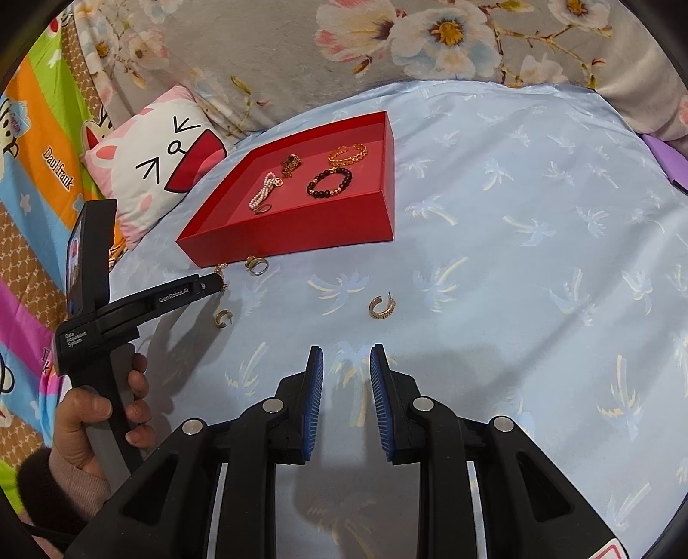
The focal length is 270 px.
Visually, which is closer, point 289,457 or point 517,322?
point 289,457

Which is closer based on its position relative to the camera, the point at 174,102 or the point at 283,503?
the point at 283,503

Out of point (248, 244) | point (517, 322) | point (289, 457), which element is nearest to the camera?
point (289, 457)

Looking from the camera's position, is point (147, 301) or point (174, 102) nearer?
point (147, 301)

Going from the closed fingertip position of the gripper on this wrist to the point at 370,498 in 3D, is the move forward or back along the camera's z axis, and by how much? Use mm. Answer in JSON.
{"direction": "back", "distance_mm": 18}

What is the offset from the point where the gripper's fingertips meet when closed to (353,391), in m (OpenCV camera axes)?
(0.003, 0.026, 0.026)

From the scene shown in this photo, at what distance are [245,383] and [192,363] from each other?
7.2 centimetres

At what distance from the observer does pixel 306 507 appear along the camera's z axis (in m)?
0.115

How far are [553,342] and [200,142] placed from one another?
728 millimetres

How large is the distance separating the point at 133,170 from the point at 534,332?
0.745 metres

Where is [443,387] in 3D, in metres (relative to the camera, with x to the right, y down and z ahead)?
(0.056, 0.056, 0.139)

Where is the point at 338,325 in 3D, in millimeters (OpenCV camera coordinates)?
(-5, 26, 190)

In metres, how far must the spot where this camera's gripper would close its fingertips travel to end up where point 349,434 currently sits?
0.049

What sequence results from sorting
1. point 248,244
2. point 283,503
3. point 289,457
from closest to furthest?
point 289,457
point 283,503
point 248,244

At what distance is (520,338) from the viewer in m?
0.138

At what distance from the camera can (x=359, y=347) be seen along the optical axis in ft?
0.567

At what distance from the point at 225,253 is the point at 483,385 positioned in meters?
0.270

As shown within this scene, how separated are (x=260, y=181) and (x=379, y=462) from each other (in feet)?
1.401

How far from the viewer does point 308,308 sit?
20.8 centimetres

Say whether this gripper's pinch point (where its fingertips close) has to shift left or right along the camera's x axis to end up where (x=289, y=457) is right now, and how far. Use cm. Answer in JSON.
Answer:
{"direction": "left", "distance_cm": 1.7}

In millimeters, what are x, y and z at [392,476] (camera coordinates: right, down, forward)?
(25, 100, 116)

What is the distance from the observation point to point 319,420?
0.150 metres

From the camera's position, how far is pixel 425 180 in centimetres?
26.8

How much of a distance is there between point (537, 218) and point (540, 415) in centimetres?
17.0

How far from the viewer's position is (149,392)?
204 mm

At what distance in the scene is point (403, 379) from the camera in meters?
0.094

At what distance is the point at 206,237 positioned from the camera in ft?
0.824
